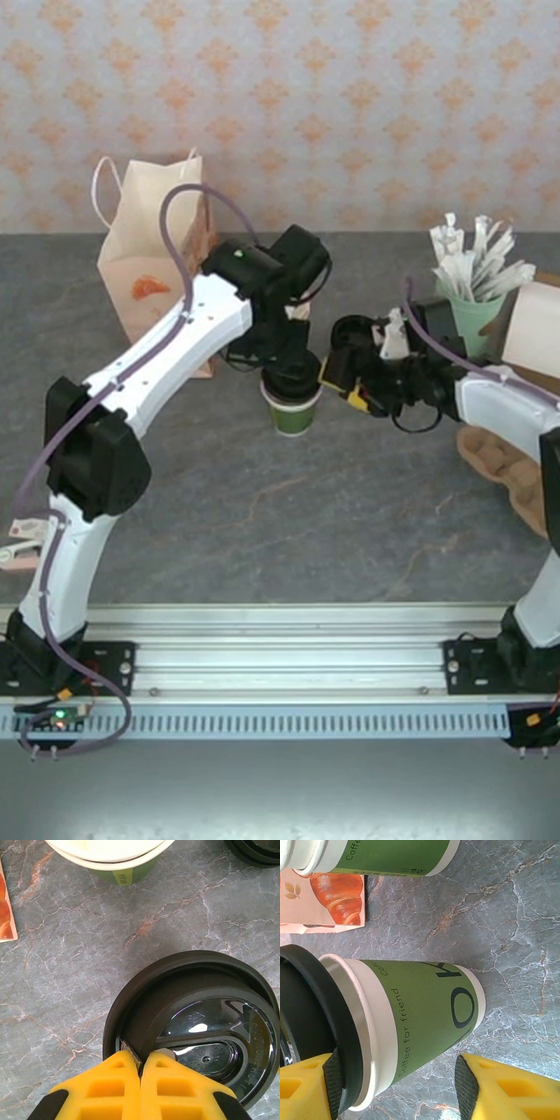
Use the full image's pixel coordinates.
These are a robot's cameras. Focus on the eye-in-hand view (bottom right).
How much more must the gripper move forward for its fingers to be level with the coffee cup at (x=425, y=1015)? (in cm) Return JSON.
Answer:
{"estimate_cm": 3.0}
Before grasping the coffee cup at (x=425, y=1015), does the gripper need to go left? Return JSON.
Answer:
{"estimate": false}
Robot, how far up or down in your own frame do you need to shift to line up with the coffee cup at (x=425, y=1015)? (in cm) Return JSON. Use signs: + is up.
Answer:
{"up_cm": 0.3}
